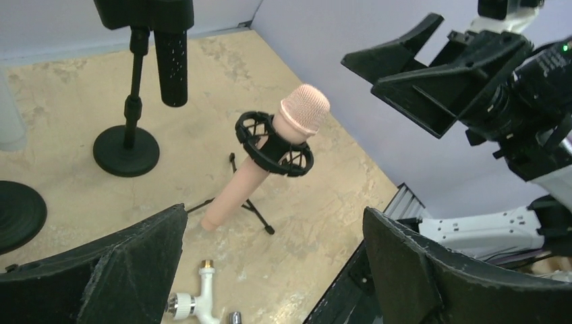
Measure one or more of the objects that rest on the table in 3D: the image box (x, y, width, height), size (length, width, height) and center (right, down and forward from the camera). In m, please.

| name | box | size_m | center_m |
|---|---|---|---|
| black tripod stand | [93, 27, 67, 151] | [0.103, 0.098, 0.273] | [-0.236, -0.082, 0.448] |

